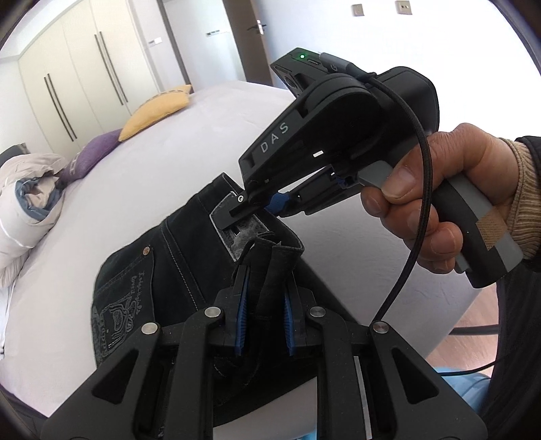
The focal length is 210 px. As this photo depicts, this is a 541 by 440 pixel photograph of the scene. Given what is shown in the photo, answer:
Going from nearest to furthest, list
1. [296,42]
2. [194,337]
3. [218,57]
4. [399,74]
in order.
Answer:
[194,337], [399,74], [296,42], [218,57]

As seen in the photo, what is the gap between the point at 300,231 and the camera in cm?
25.3

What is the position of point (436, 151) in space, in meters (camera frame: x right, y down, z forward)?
(0.095, -0.038, 0.086)

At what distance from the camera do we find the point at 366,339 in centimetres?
6.6

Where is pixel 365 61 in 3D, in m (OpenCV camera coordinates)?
(0.681, -1.110, 1.053)

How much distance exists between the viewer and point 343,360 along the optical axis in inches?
2.06

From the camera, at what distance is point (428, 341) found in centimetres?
13.1

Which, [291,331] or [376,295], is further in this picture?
[376,295]

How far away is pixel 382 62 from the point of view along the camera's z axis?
941 millimetres

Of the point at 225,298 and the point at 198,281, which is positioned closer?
the point at 225,298

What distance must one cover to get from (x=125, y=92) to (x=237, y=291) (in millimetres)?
2785

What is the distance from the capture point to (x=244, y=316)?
0.086m

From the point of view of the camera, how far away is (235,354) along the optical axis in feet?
0.214

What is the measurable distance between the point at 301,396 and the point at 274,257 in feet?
0.456

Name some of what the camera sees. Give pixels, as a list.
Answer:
- bed (142, 189)

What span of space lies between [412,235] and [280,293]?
77 mm

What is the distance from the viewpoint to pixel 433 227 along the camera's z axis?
8.6 cm

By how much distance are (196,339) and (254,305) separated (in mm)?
45
